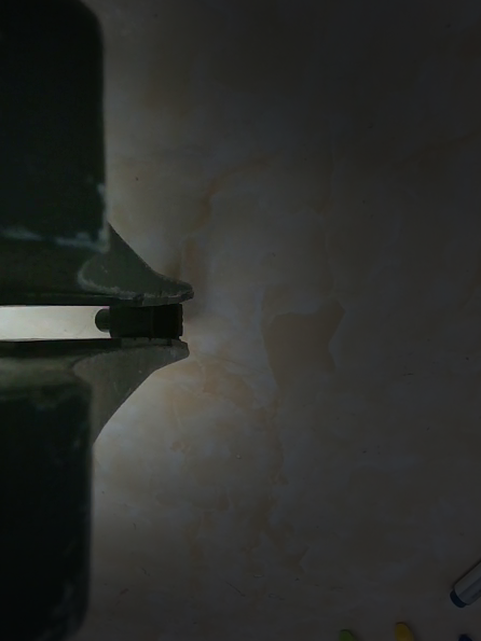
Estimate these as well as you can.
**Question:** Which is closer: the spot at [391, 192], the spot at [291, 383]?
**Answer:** spot at [391, 192]

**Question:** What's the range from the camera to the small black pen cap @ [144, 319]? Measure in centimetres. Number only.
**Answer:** 12.4

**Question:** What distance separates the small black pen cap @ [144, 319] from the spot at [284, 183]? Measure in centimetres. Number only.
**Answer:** 6.1

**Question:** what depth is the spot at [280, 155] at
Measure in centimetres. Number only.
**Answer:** 12.9

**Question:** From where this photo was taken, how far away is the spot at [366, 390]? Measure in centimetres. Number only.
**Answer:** 17.2

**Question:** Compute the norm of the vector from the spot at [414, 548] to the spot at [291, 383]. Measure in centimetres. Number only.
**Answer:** 13.0

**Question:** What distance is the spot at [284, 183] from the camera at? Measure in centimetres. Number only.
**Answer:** 13.3

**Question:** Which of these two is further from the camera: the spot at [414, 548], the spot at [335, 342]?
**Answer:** spot at [414, 548]

